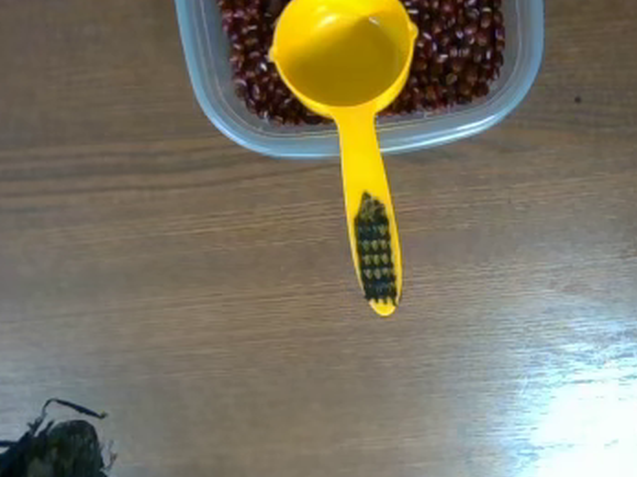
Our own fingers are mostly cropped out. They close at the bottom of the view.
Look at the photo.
fingers to the yellow scoop forward along the gripper's axis: 0.224 m
the yellow scoop side relative to gripper (left/right): Left
vertical gripper jog to the yellow scoop in wrist frame: Up by 0.044 m
